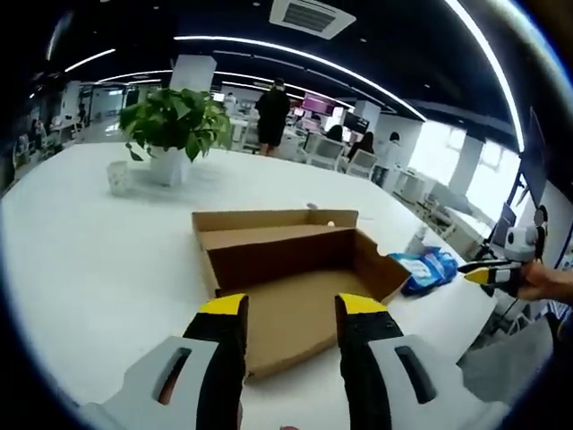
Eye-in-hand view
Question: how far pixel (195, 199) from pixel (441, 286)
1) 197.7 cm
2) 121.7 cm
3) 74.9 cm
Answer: 3)

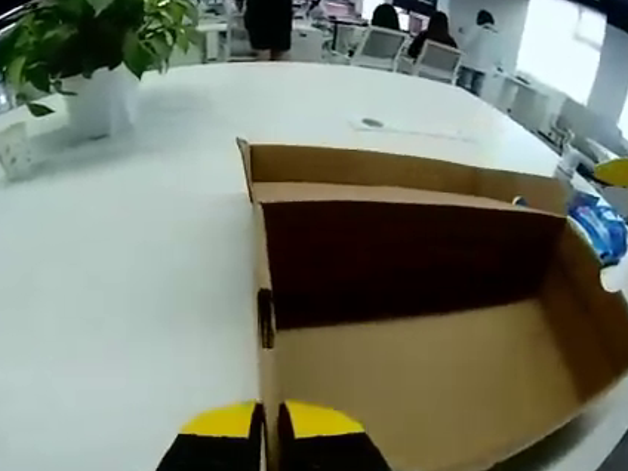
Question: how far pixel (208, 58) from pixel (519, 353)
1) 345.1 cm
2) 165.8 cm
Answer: 1)

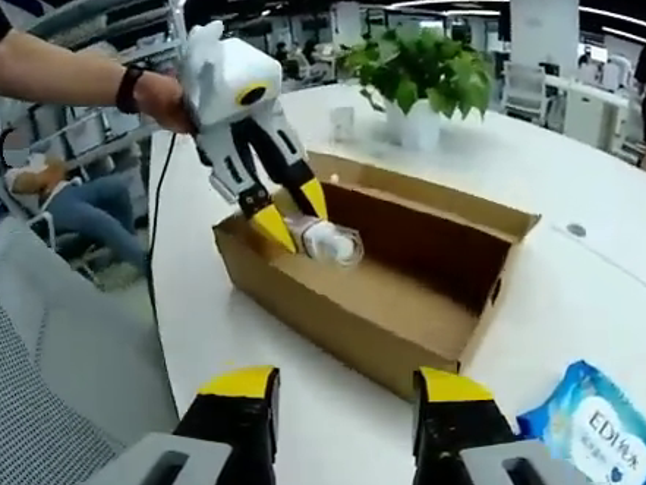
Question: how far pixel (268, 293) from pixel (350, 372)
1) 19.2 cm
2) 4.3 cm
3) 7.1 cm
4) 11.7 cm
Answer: 4)

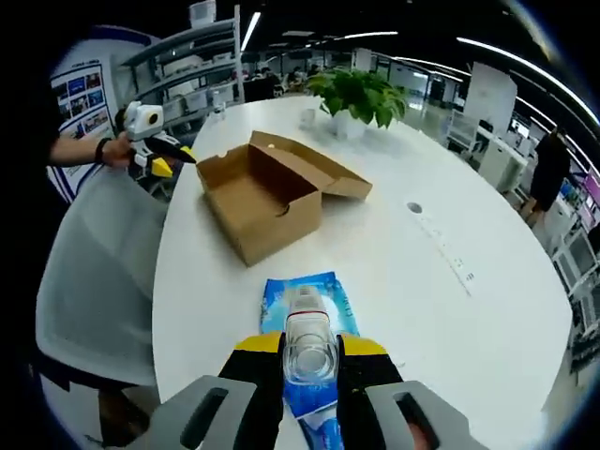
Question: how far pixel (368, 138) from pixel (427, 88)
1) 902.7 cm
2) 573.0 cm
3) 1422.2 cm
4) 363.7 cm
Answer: 2)

